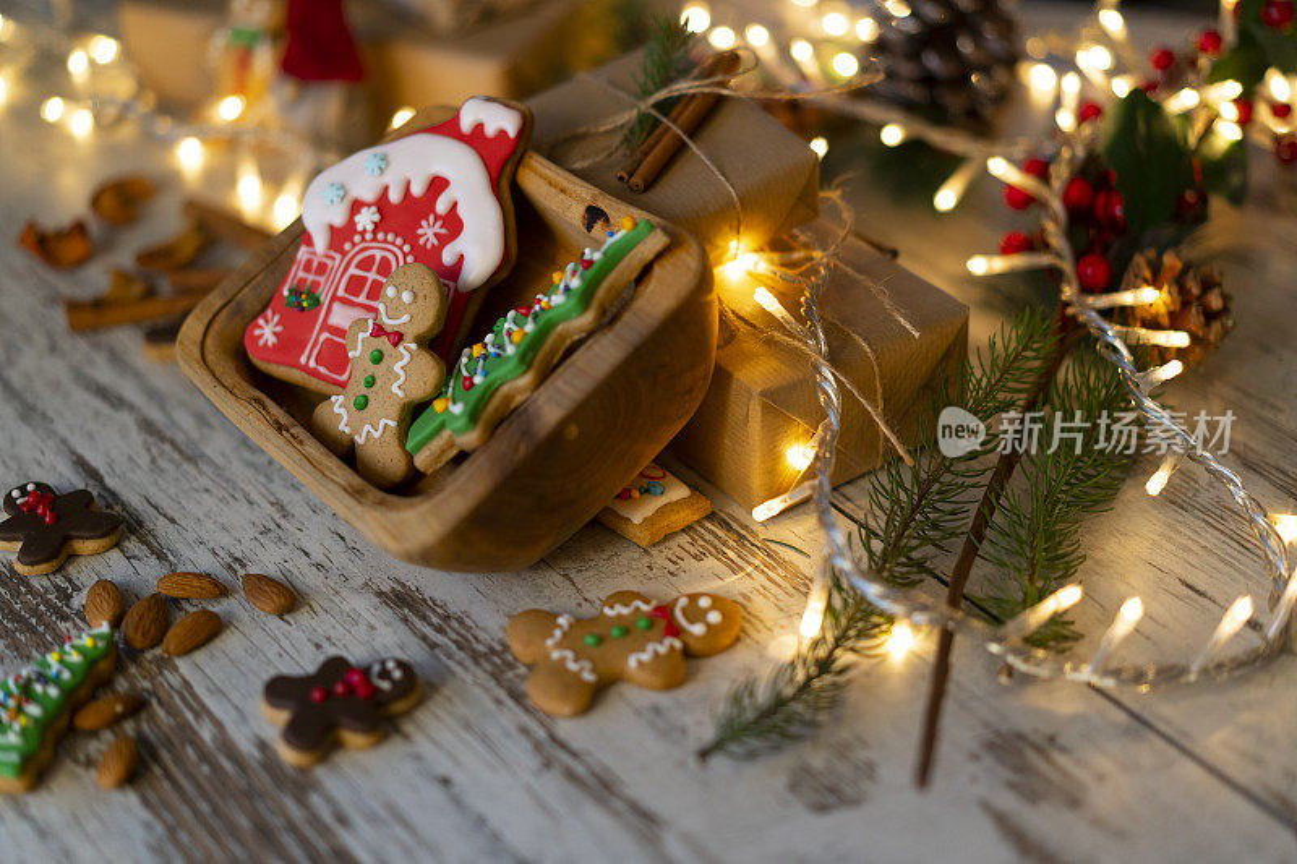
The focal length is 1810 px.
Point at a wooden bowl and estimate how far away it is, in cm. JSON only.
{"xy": [537, 435], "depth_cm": 58.6}
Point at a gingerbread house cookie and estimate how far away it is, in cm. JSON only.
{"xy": [393, 232], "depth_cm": 66.6}
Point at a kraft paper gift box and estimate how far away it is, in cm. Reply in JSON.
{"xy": [785, 380], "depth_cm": 63.9}
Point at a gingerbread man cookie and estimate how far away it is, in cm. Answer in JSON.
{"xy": [618, 645], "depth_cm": 60.1}
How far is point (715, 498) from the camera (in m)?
0.676
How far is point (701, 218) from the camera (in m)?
0.662
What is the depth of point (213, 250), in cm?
83.1
